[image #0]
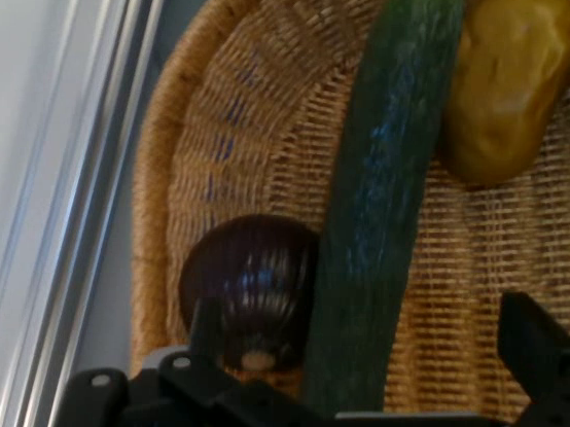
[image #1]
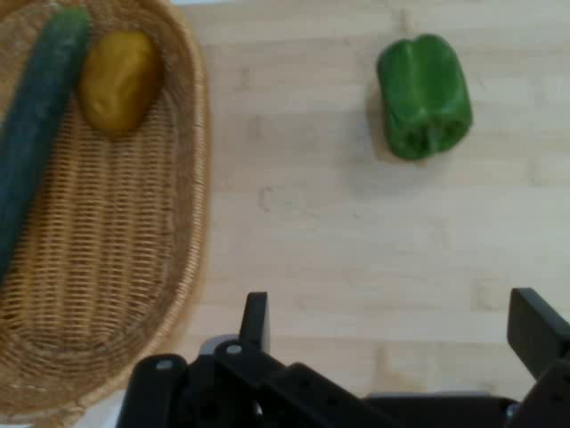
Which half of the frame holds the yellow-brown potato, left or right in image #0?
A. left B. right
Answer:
B.
